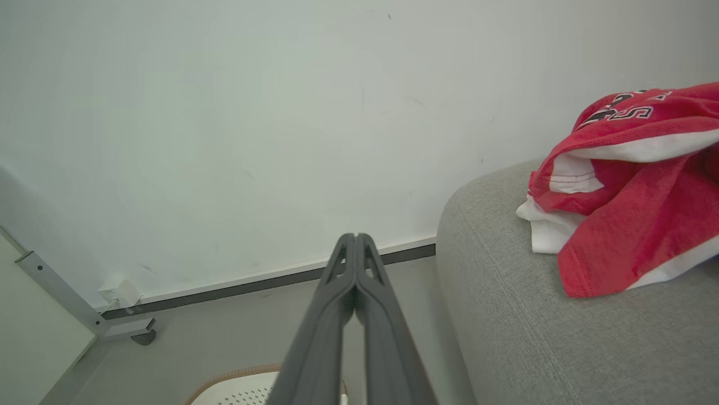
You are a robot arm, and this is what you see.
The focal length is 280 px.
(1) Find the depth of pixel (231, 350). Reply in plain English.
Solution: Looks like 28.8 in.
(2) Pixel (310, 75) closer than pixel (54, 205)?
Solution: yes
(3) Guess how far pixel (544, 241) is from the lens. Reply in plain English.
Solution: I'd say 10.4 in.
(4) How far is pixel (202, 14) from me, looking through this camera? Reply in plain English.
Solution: 20.1 in, roughly.
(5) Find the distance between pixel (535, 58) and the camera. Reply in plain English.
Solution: 21.0 in or so.
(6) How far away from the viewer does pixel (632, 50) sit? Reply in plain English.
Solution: I'd say 20.1 in.
